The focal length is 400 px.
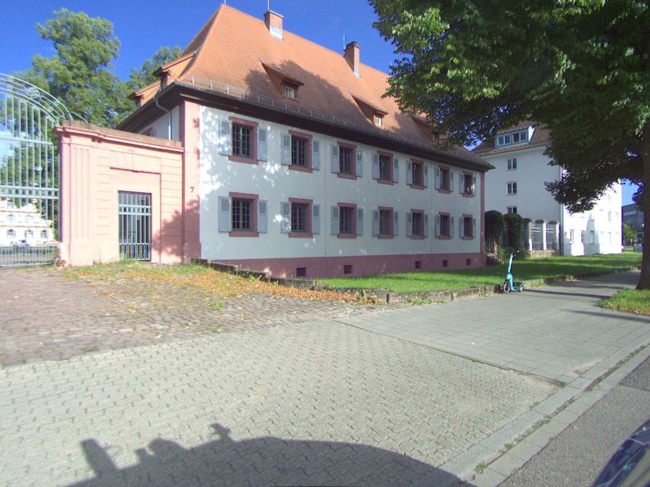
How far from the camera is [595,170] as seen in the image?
64.1 ft

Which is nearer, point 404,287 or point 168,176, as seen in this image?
point 404,287

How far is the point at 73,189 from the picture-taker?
41.1 ft

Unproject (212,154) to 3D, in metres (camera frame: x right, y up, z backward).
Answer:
(-4.39, 3.34, -15.65)

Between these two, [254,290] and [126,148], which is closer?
[254,290]

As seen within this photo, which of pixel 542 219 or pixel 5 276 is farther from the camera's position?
pixel 542 219

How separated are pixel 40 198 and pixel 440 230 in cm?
2138

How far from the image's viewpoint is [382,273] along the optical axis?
1840 cm

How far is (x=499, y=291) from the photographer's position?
12.1 m

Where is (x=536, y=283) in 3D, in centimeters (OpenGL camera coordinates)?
(730, -134, -1408)

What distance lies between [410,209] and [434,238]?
3.09 metres

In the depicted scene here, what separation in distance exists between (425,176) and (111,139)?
58.7 ft

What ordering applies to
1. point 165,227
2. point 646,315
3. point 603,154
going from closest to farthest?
point 646,315 → point 165,227 → point 603,154

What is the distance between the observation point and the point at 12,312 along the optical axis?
6.57 m

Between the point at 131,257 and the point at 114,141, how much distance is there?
197 inches

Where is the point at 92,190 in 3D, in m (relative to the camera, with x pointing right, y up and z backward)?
(-7.55, 1.65, -12.93)

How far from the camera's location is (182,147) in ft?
48.8

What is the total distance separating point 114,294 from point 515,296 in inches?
394

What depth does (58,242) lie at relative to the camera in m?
12.7

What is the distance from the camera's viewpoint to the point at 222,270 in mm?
13318

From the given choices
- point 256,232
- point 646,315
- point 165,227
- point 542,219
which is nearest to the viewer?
point 646,315

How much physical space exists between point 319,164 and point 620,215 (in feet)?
183

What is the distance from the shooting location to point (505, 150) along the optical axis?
4606cm
